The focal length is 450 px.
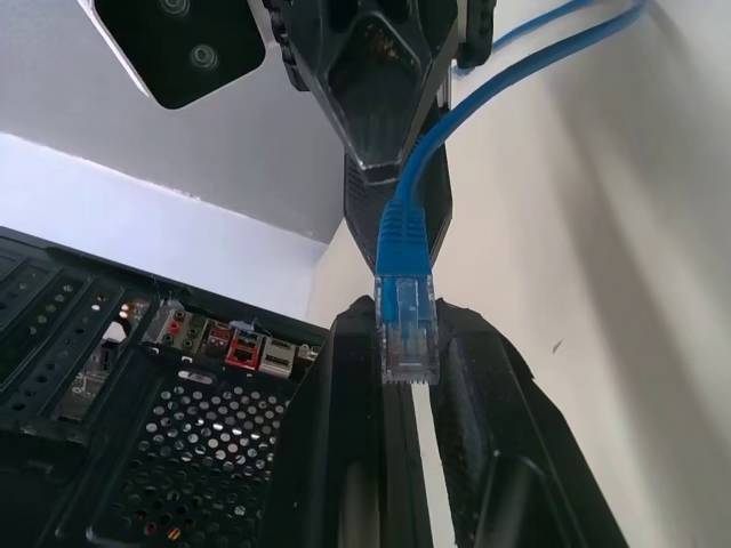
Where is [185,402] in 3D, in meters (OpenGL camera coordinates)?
(-0.108, -0.076, -0.268)

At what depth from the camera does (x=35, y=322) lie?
249mm

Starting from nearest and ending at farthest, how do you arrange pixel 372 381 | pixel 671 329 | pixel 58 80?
pixel 372 381, pixel 671 329, pixel 58 80

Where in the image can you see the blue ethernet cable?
[407,299]

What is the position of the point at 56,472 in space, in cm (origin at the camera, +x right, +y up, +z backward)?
(-15.0, -9.6, -21.5)

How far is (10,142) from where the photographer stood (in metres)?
0.762

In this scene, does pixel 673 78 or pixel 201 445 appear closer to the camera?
pixel 673 78

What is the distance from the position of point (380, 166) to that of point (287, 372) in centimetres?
23.7

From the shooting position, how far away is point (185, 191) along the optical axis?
0.833 metres

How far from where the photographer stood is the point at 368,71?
3.30 inches

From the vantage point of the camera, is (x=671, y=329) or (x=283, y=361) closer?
(x=671, y=329)

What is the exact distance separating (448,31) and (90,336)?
0.260 meters

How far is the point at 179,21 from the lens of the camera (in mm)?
129

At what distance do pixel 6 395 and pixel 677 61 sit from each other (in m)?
0.343

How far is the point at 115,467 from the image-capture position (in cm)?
23.2

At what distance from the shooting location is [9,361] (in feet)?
0.762

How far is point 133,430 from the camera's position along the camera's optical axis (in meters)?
0.247

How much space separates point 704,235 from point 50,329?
0.311m
